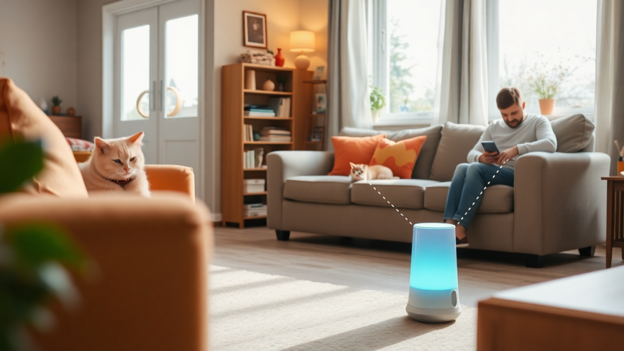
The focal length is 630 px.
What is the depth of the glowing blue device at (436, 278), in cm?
219.5
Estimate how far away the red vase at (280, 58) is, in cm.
575.4
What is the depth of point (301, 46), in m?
5.711
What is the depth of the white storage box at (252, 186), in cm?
553.9
